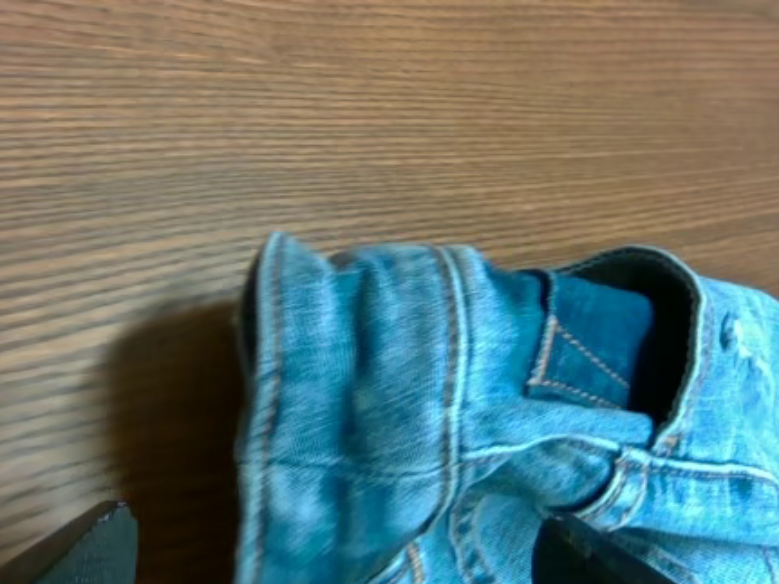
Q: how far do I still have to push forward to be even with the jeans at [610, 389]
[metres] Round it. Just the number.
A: 0.06
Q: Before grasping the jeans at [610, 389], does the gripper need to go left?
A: no
